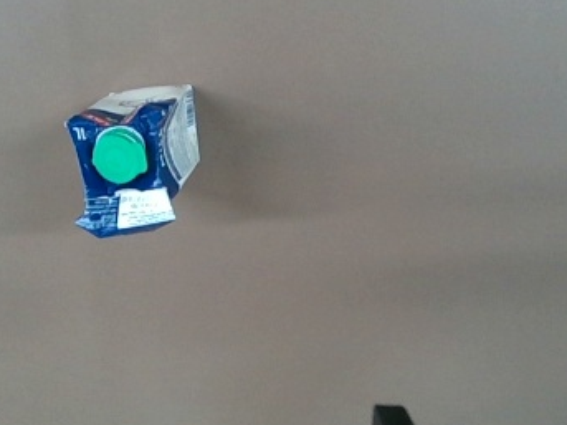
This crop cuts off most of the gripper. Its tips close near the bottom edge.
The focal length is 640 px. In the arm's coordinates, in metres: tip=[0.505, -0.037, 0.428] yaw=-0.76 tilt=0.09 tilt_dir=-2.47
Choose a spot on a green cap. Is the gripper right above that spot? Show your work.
Green cap: pixel (119, 156)
Where the gripper would land: (221, 155)
Gap right in the image ≈ -0.057 m
Gap up in the image ≈ 0.031 m
Image right, in the arm's axes = (cos(yaw), sin(yaw)) = (cos(-0.76), sin(-0.76)) = (0.725, -0.689)
Image up, in the arm's axes = (-sin(yaw), cos(yaw)) = (0.689, 0.725)
Move = gap right × image right + gap up × image up = -0.057 × (0.725, -0.689) + 0.031 × (0.689, 0.725) = (-0.020, 0.062) m
Target = tip + move = (0.505, -0.037) + (-0.020, 0.062) = (0.485, 0.025) m
Distance to move = √((-0.020)² + 0.062²) = 0.065 m
Lined up (within 0.02 m)? 0.065 ≥ 0.02, so no
